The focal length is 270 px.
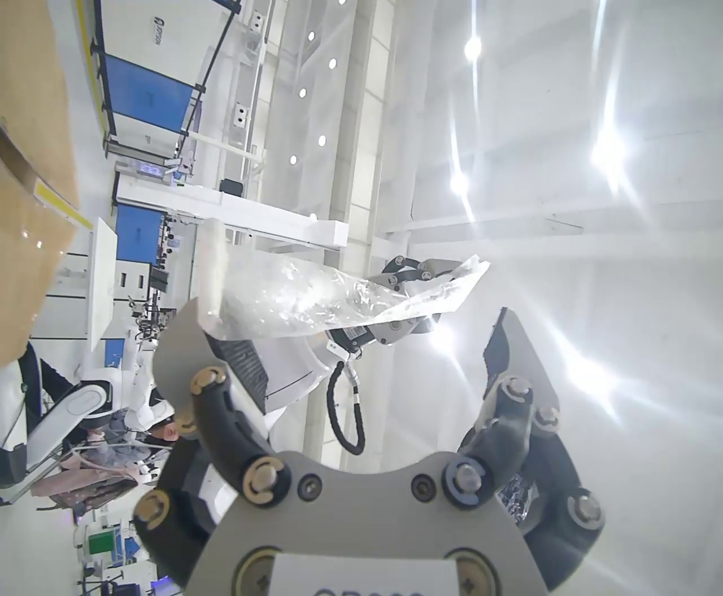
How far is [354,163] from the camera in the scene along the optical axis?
323.39 inches

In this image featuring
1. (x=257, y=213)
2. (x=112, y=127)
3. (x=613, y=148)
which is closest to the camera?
(x=112, y=127)

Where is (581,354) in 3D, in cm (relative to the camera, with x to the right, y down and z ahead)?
(422.3, 112.6, 520.6)

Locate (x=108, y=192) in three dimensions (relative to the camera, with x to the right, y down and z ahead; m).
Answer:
(-5.296, -2.155, 5.141)

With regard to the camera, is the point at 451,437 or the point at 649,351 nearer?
the point at 649,351

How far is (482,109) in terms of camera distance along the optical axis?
695.6 centimetres

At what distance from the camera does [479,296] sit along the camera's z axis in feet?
22.363

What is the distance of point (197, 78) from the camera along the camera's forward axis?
112.42 inches

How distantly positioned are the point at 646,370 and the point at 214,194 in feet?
31.872

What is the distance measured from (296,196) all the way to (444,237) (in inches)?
218.04

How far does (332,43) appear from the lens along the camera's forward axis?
328.84 inches

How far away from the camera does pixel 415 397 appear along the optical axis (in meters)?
8.066

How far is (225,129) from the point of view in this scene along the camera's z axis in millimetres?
7755

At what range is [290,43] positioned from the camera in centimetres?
855.8

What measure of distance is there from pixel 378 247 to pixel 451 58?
588.5 centimetres

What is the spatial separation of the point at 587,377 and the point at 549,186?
13.559 ft

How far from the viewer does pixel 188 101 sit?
3294 millimetres

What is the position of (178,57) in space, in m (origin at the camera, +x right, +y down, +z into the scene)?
(-1.971, -2.488, 2.569)

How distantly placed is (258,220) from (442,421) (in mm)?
7440

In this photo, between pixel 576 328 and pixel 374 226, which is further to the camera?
pixel 374 226

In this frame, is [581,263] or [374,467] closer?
[581,263]

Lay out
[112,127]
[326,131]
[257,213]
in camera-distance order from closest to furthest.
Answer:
[112,127] < [257,213] < [326,131]

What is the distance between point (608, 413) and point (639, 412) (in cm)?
50.1
